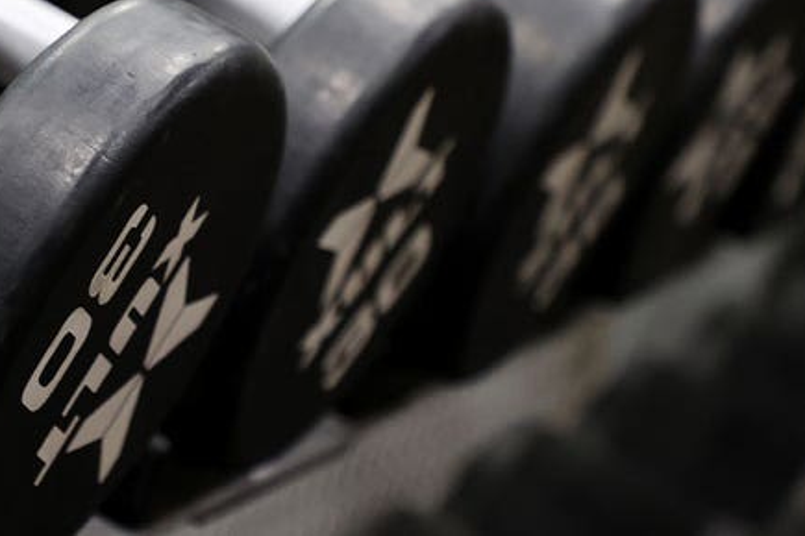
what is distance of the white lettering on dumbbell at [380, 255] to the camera Approximately 0.961 m
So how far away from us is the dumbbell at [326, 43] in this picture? Approximately 0.912 m
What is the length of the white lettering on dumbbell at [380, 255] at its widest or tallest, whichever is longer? Approximately 0.110 m
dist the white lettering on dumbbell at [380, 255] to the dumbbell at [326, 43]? Approximately 0.093 m
